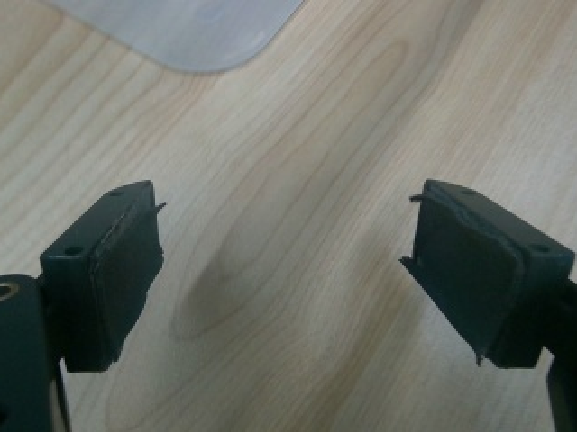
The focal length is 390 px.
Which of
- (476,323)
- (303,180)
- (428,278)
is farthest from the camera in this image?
(303,180)

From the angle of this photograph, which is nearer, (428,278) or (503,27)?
(428,278)

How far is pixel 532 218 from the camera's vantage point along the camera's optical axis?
4.76 inches

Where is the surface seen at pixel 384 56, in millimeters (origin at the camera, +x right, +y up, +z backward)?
(34, 57, -141)

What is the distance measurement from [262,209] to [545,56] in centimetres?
11.2

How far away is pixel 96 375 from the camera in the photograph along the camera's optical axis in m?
0.106

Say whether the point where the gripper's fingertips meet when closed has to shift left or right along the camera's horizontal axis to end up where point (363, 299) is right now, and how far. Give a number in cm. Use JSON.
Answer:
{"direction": "right", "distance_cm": 1.9}

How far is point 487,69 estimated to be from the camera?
0.456ft

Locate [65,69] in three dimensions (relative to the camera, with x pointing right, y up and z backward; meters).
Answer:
(-0.085, 0.056, -0.142)

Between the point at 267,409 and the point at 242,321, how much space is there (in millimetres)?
24

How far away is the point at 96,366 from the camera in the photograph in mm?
70

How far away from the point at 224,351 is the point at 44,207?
77mm

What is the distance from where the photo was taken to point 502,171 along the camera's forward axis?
126 mm

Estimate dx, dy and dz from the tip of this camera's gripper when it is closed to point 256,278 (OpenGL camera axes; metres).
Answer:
(-0.012, -0.012, -0.002)

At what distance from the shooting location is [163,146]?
130 mm

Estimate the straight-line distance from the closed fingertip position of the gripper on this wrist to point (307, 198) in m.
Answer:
0.016

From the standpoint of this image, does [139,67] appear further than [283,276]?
Yes

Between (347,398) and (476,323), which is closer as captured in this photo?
(476,323)

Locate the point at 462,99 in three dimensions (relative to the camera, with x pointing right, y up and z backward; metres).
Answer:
(0.058, 0.039, -0.135)

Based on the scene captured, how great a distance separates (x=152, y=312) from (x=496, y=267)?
89mm

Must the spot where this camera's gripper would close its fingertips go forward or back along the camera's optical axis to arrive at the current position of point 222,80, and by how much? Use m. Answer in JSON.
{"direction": "forward", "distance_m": 0.026}

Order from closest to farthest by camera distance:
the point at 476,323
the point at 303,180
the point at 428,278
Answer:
the point at 476,323 → the point at 428,278 → the point at 303,180

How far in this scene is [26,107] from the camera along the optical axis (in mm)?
137

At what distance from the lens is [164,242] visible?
119 millimetres

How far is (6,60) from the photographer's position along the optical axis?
14.4 cm

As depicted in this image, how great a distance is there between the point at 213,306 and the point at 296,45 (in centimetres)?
9.7

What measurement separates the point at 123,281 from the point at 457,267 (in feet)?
0.233
